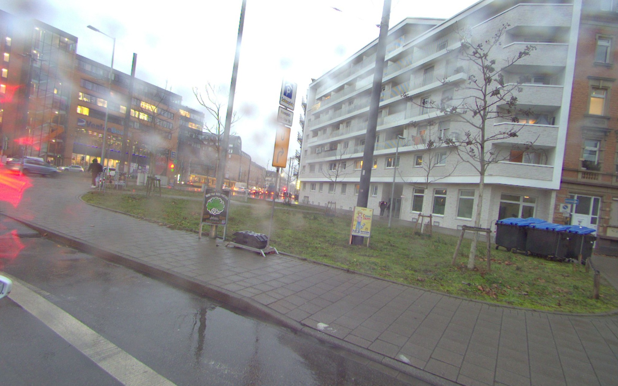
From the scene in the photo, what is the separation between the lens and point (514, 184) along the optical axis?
75.6 feet

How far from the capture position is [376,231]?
1519cm

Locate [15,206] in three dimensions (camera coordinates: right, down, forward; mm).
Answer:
(-8910, 153, 9587)

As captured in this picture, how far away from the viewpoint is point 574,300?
6.38 meters

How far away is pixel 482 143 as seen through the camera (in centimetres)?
780

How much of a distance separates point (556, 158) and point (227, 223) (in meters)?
24.5

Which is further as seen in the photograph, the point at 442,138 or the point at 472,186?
the point at 472,186

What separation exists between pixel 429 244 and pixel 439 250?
103cm

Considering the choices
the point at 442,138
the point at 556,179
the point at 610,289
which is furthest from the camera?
the point at 556,179

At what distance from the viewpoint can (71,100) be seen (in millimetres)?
75704

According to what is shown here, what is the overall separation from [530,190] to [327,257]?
909 inches

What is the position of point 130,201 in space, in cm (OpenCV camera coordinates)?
(-852, -1, 1506)

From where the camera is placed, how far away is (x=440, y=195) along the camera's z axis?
95.4ft

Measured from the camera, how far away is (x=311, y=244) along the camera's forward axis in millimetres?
9203

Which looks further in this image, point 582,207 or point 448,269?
point 582,207

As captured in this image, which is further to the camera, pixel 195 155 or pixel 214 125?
pixel 195 155

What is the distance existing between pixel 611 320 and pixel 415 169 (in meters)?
27.1

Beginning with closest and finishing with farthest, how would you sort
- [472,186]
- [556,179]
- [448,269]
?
[448,269] < [556,179] < [472,186]

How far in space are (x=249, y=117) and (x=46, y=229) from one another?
17.5 ft

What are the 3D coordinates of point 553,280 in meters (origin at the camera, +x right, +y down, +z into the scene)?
(6.46, 2.00, 8.43)

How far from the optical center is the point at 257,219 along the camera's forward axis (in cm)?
1461

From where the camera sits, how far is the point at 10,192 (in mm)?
12790

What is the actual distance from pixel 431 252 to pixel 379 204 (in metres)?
26.7
